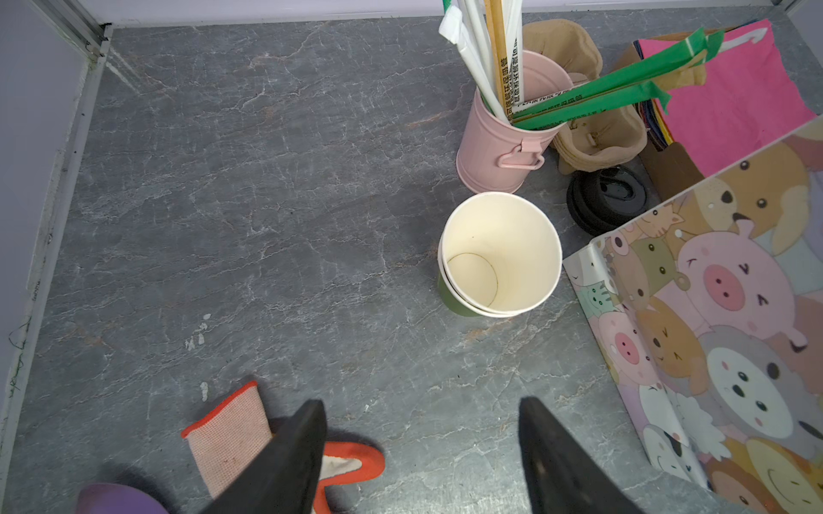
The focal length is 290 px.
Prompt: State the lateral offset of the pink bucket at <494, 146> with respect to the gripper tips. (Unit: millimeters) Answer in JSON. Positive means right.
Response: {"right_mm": 79}

